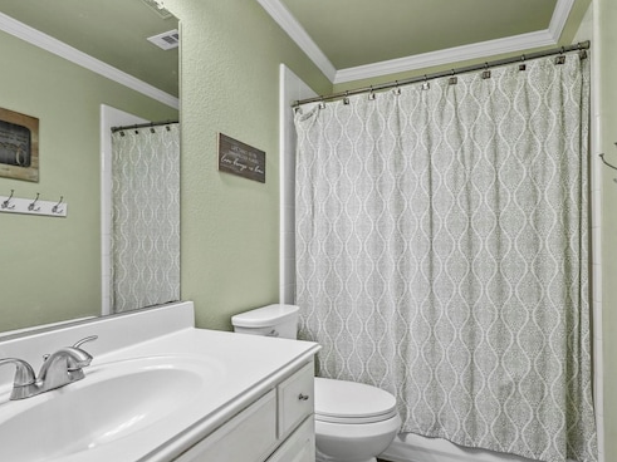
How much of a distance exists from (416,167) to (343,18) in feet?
3.29

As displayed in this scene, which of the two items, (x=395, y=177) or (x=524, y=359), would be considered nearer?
(x=524, y=359)

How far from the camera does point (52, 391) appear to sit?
819mm

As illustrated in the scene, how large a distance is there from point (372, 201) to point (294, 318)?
736 mm

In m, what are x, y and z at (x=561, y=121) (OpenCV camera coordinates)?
(1.12, -0.49, 1.59)

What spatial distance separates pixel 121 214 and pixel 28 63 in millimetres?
442

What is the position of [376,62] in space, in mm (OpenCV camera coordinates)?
(496, -1223, 2650)

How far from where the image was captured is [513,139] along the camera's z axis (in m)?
1.67

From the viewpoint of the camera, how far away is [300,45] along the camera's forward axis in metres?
2.33

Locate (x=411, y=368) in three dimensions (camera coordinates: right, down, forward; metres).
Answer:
(0.53, 0.70, 1.82)

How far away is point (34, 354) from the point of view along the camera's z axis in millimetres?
910

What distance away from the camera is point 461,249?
174cm

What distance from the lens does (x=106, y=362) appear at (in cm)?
102

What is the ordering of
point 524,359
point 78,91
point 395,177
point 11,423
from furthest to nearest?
1. point 395,177
2. point 524,359
3. point 78,91
4. point 11,423

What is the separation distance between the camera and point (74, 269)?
1019 millimetres

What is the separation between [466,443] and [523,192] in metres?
1.21

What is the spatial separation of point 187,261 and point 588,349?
1.72 m

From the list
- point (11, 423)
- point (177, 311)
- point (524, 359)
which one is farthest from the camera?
point (524, 359)

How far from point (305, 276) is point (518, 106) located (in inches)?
53.6

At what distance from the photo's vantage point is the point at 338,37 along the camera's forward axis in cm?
232

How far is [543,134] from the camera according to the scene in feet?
5.29

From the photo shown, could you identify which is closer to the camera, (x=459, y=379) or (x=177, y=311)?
(x=177, y=311)

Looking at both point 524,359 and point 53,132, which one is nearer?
point 53,132
